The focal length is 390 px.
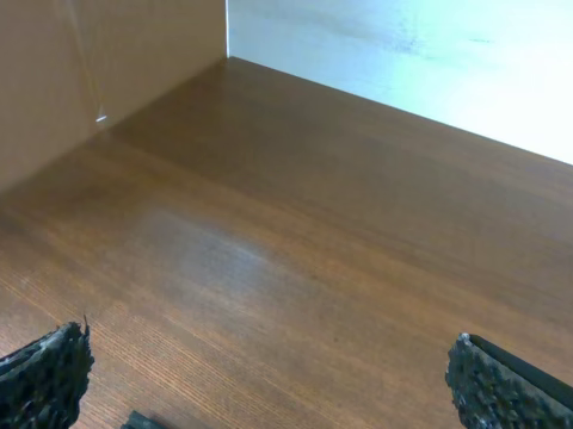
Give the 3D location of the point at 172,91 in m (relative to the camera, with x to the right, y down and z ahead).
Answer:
(-0.231, -0.250, 0.778)

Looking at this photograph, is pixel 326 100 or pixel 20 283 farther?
pixel 326 100

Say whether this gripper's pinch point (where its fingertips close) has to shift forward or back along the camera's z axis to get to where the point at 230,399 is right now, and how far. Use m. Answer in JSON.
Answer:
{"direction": "forward", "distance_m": 0.273}

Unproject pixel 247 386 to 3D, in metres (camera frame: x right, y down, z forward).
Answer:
(-0.038, 0.170, 0.379)

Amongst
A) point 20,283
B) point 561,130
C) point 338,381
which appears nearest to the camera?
point 338,381

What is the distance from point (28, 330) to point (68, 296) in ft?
0.166

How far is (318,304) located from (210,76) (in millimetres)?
591

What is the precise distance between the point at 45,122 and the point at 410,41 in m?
0.646

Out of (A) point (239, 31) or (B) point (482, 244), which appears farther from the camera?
(A) point (239, 31)

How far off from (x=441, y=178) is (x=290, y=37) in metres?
0.441

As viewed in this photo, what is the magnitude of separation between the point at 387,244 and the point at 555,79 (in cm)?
45.3

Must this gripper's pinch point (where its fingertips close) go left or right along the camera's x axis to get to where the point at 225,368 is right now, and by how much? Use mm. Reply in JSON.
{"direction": "left", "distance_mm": 59}

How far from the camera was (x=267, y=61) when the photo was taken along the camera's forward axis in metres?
0.890

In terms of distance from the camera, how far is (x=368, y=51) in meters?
0.785

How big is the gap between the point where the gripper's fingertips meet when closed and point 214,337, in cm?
34.0

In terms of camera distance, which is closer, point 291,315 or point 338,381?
point 338,381

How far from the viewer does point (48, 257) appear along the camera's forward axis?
1.497 ft

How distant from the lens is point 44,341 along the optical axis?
8.1 centimetres

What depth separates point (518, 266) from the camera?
1.775 ft

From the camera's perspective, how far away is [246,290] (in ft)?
1.507

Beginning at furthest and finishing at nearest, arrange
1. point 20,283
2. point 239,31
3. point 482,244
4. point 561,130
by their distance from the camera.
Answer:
point 239,31 > point 561,130 > point 482,244 > point 20,283

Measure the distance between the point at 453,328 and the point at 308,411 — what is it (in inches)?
7.95

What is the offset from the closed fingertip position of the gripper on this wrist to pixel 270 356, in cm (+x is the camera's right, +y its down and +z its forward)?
(-1.4, 11.5, 30.9)

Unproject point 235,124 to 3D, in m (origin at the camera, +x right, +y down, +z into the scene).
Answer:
(-0.094, -0.166, 0.713)

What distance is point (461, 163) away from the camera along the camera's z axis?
70.8cm

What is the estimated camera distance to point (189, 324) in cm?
41.8

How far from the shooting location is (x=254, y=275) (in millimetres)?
476
